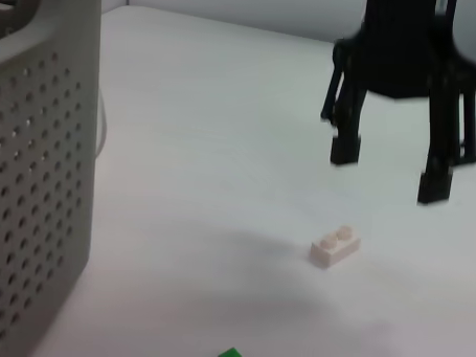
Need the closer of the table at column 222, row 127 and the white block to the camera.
The white block.
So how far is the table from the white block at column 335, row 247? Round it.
8 inches.
